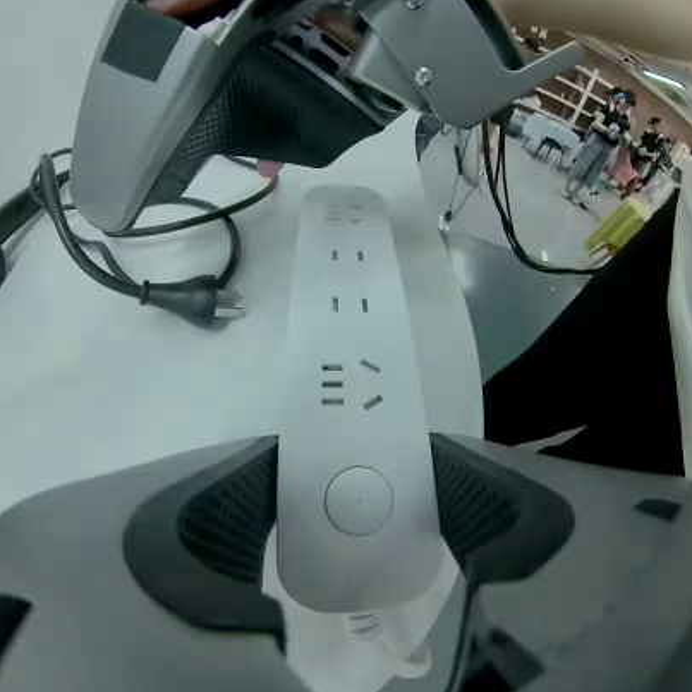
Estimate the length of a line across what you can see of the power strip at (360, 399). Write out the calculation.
True span ≈ 5.3 cm
Endpoints: (284, 399), (421, 399)
Span in pixels = 421 - 284 = 137 px
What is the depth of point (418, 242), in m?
0.192
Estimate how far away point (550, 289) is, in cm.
122.4
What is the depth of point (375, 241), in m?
0.127
